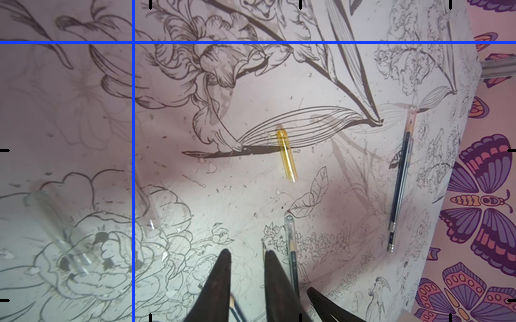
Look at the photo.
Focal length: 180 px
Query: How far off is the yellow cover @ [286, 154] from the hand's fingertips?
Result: Approx. 10.0 cm.
